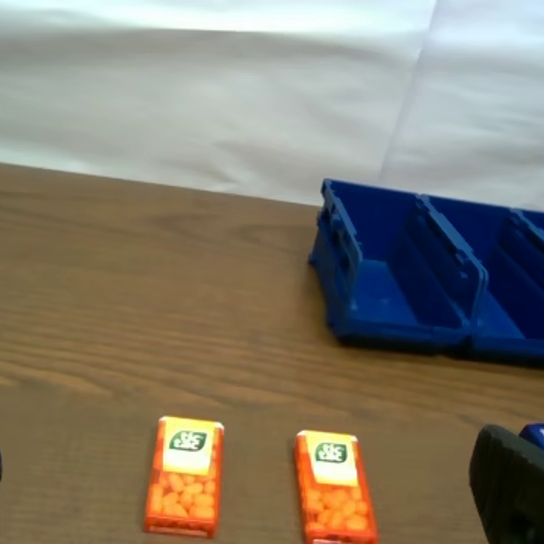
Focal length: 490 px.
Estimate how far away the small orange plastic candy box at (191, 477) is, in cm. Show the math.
Real size: about 3.7 cm
Edges: (151, 473), (219, 480)
Size in pixels = sqrt((219 - 151)^2 + (480 - 473)^2) = 68 px
Distance = focal length * real size / size in pixels = 490 * 3.7 / 68 = 26.7 cm
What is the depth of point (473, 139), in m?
0.583
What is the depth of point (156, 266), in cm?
45.6
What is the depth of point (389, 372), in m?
0.379
